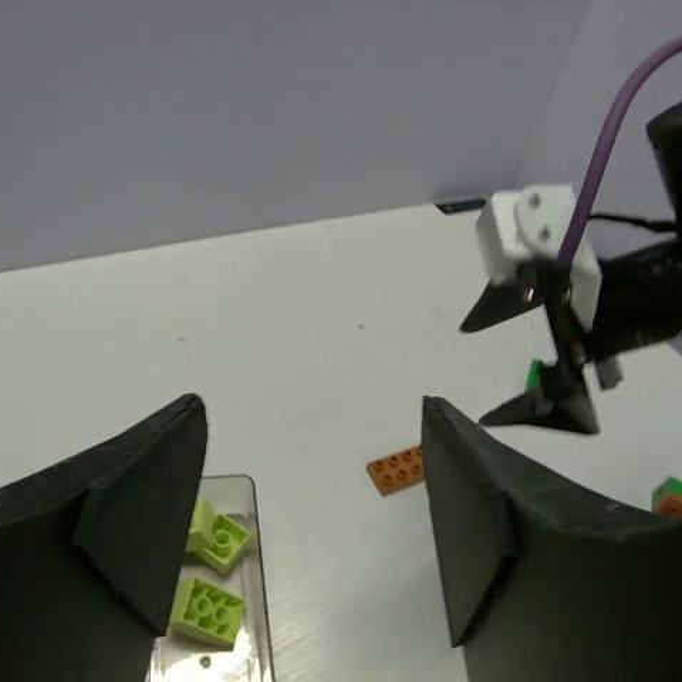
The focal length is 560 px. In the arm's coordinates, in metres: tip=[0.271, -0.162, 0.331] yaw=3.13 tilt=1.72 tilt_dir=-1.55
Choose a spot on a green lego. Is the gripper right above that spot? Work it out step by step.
Green lego: at (208, 614)
Going straight down, the gripper lands: below the picture
Offset right in the picture ≈ -0.028 m
Offset up in the picture ≈ 0.063 m
Picture right, in the arm's axes = (cos(yaw), sin(yaw)) = (cos(3.13), sin(3.13)) = (-1.000, 0.012)
Picture up, in the arm's axes = (-sin(yaw), cos(yaw)) = (-0.012, -1.000)
Move = offset right × picture right + offset up × picture up = -0.028 × (-1.000, 0.012) + 0.063 × (-0.012, -1.000) = (0.027, -0.063) m
Target = tip + move = (0.271, -0.162) + (0.027, -0.063) = (0.298, -0.225) m
Distance to move = √(0.027² + (-0.063)²) = 0.069 m
Lined up (within 0.02 m)? 0.069 ≥ 0.02, so no
